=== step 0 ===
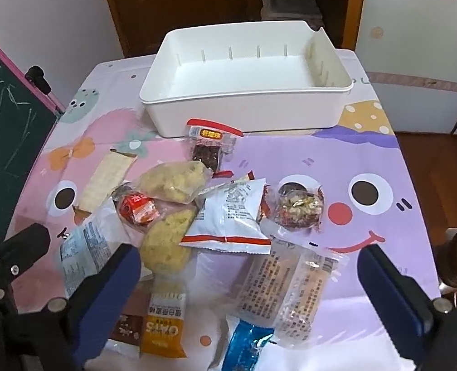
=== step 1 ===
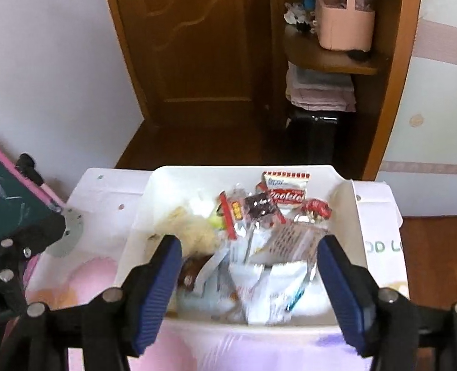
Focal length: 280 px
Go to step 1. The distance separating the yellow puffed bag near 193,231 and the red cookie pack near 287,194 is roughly 159 mm.
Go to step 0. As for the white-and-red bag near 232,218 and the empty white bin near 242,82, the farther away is the empty white bin.
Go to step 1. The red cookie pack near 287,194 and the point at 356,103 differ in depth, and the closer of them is the red cookie pack near 287,194.
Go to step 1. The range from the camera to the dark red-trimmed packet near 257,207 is 414 mm.
